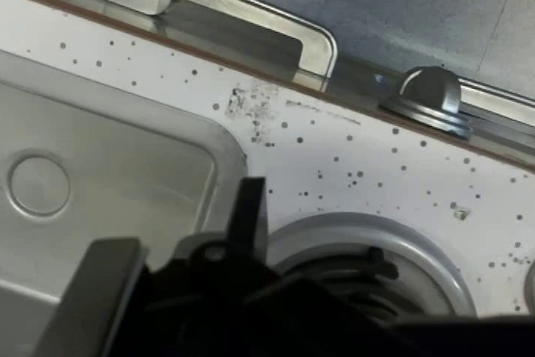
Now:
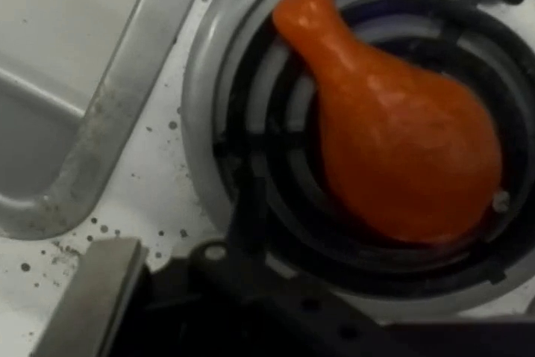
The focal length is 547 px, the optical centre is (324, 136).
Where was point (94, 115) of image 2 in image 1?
out of view
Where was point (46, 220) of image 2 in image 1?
out of view
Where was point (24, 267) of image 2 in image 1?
out of view
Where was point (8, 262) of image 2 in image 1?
out of view
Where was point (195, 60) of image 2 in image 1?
hidden
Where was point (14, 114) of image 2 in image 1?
out of view
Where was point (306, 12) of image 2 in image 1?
hidden
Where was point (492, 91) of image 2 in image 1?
hidden
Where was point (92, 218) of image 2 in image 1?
out of view
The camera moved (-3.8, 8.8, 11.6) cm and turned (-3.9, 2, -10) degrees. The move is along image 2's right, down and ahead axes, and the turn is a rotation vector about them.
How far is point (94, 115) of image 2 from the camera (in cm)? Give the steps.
Match in image 1: out of view, so can't triangulate
Estimated depth ≈ 17.3 cm
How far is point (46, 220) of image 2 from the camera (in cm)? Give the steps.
Match in image 1: out of view, so can't triangulate
Estimated depth ≈ 18.3 cm
